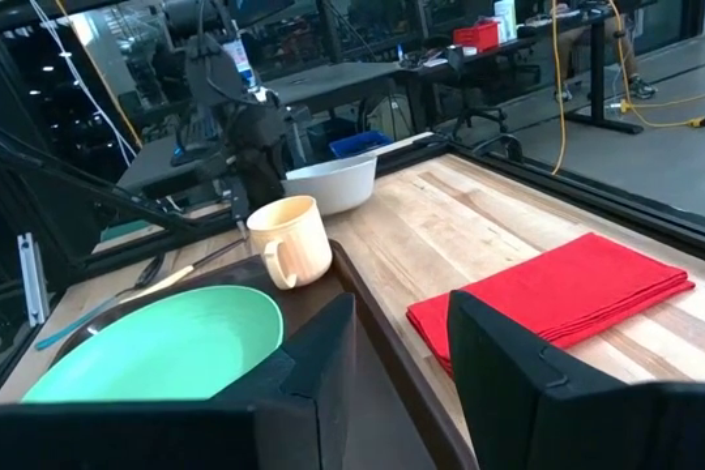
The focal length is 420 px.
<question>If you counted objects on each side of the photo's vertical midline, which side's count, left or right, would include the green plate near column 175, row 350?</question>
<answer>Left.</answer>
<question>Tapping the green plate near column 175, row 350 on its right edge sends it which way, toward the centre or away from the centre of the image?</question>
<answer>Away from the centre.</answer>
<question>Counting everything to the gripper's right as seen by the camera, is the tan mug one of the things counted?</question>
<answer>No.</answer>
